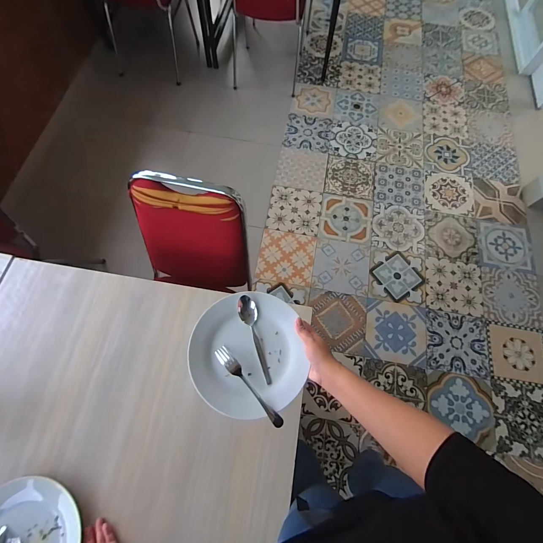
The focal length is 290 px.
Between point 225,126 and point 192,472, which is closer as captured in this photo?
point 192,472

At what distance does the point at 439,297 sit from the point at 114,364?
1517mm

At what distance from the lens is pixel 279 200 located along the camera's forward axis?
5.625 feet

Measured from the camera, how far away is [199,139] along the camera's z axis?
1836 mm

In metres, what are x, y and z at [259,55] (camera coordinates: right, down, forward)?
(-0.087, -1.559, 2.092)

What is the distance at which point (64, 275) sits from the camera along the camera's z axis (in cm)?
77.2

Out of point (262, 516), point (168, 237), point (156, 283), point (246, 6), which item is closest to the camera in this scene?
point (262, 516)

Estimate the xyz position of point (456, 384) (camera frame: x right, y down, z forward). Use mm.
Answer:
(872, 531, 1368)

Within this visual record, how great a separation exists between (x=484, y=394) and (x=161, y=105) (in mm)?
2601

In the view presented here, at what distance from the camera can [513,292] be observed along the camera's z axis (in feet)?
5.045

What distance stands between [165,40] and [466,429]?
109.01 inches

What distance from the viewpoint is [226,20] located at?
2127 millimetres

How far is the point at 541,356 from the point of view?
1417mm

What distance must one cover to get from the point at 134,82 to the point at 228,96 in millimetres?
642

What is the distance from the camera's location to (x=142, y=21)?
71.16 inches

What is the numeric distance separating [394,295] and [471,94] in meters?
1.738

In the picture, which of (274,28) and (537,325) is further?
(274,28)

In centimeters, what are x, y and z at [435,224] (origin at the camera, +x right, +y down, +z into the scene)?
(94.8, -27.0, 167.8)

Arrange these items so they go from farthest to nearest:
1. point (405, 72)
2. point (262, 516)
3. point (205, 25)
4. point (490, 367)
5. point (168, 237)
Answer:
point (405, 72), point (205, 25), point (490, 367), point (168, 237), point (262, 516)

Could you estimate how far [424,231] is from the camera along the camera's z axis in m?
1.661

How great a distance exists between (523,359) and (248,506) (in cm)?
152.4

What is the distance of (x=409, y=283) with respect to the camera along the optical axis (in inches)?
60.68

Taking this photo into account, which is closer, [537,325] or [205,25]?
[537,325]
